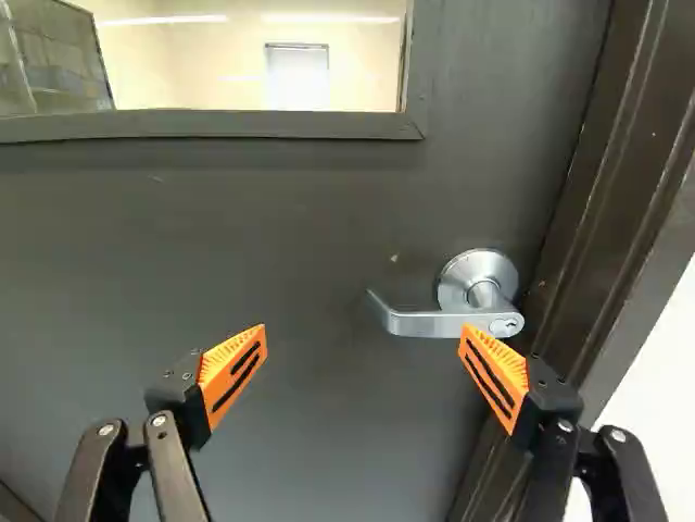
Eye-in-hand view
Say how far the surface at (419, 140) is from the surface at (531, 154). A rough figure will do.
11 centimetres.
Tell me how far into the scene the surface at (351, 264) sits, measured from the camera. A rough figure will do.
28 centimetres.
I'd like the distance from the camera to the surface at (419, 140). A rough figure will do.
23 centimetres.
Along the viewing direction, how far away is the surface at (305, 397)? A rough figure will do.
36 centimetres.
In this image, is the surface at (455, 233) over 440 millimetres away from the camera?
No.
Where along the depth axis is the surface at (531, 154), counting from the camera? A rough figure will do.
24 centimetres.
